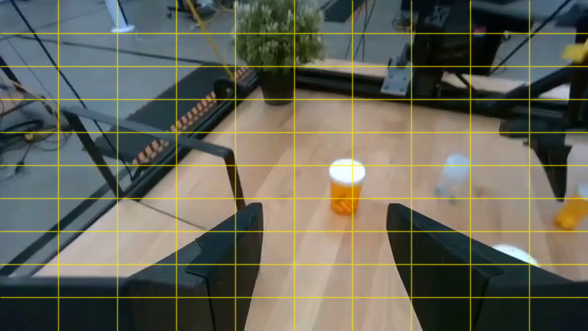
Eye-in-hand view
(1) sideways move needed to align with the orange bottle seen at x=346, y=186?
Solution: right: 51 mm
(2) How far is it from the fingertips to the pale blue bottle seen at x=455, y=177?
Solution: 342 mm
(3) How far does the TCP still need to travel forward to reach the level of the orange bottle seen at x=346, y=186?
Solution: 241 mm
